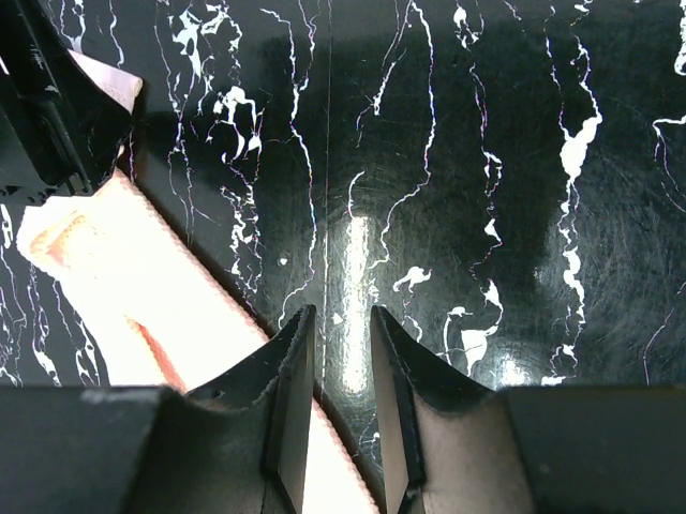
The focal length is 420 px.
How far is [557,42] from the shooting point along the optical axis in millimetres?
189

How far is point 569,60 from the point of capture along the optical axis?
0.618ft

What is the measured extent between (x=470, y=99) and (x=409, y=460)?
188mm

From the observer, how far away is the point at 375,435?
259mm

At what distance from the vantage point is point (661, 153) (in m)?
0.18

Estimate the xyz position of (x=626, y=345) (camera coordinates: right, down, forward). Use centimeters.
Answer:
(13.4, 4.0, 20.0)

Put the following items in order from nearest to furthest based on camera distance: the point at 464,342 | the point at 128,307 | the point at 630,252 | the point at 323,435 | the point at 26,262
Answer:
the point at 630,252, the point at 464,342, the point at 323,435, the point at 128,307, the point at 26,262

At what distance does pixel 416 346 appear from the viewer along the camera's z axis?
10.4 centimetres

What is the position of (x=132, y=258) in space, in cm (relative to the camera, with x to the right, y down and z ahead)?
(-15.4, -0.2, 30.0)

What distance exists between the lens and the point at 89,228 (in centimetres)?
30.0

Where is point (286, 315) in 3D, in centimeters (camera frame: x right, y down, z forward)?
(-3.8, 3.4, 26.7)

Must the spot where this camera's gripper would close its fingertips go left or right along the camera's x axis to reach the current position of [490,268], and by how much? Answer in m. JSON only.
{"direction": "right", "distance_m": 0.076}

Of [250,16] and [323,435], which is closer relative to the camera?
[250,16]

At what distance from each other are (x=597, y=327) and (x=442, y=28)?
0.17 metres

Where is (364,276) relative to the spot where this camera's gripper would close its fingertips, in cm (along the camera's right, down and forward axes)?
(1.2, -1.1, 9.4)

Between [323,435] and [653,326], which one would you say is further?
[323,435]

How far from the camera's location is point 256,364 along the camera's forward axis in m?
0.09

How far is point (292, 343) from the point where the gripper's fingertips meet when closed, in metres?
0.04

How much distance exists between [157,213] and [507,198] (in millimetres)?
227

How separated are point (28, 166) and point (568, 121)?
0.807ft

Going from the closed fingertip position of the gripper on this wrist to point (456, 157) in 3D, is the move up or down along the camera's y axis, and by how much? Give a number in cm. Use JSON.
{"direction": "up", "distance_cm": 7.2}

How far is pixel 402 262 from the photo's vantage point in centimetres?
23.4

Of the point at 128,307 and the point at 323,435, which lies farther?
the point at 128,307

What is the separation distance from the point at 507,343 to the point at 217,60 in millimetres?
235

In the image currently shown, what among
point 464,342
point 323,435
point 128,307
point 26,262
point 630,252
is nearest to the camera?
point 630,252

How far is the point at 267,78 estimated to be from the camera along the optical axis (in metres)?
0.24

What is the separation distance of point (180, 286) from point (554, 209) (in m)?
0.24
